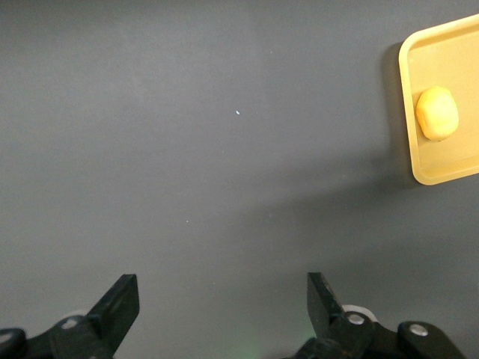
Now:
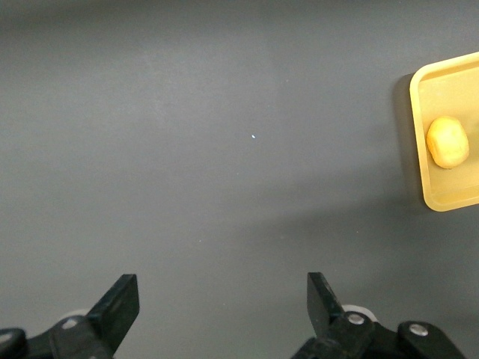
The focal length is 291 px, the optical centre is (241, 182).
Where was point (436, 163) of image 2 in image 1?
[425, 135]
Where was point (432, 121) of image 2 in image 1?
[421, 91]
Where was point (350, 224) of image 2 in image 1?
[339, 200]
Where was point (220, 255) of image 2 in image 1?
[208, 235]
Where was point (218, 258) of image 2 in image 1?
[206, 238]
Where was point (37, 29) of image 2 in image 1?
out of view
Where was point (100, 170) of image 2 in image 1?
[80, 151]
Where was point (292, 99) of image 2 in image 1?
[276, 72]
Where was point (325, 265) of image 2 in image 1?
[314, 242]
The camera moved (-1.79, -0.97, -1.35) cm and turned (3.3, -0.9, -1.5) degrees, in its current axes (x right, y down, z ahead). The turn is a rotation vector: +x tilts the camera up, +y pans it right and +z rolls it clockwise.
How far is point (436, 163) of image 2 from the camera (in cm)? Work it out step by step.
Same point in image 1: (425, 135)
Lens distortion: small
Without the rotation = (425, 135) rotated by (-3.3, 0.9, 1.5) degrees = (431, 157)
Shift in y = 157 - 163 = -6 px, too small to triangulate
Estimated depth ≈ 51.5 cm
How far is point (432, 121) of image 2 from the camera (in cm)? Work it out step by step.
Same point in image 1: (421, 91)
Lens distortion: small
Without the rotation = (421, 91) rotated by (-3.3, 0.9, 1.5) degrees = (427, 113)
Shift in y = 113 - 121 = -8 px, too small to triangulate
Estimated depth ≈ 52.4 cm
